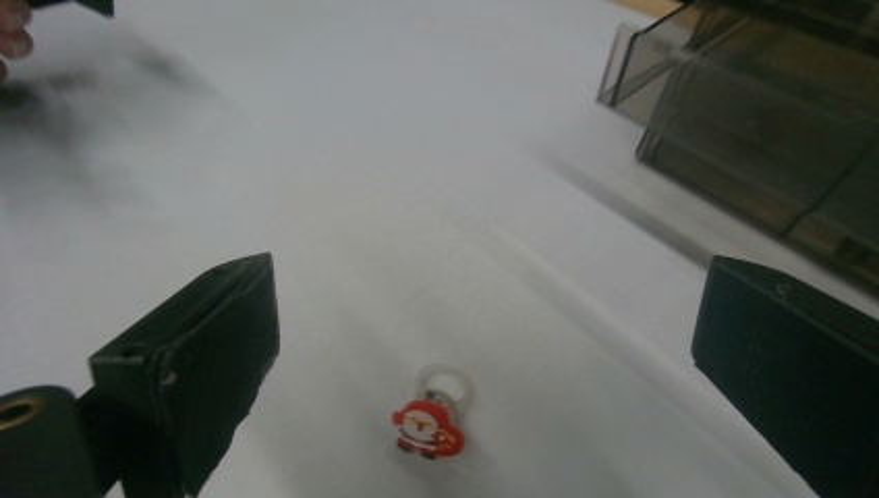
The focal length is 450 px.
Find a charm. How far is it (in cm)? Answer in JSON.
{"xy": [432, 436], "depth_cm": 14.7}
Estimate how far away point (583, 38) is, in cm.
34.4
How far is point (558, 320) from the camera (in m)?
0.191
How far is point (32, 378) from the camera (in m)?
0.174
